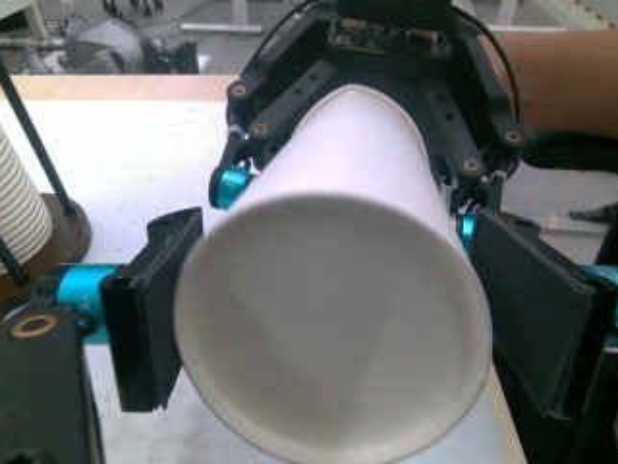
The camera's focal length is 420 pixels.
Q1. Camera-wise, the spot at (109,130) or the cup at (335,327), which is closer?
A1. cup at (335,327)

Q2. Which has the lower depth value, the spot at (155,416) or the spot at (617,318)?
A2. spot at (617,318)

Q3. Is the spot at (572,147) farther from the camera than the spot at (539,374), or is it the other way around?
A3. spot at (572,147)

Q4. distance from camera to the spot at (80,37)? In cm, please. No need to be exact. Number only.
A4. 172

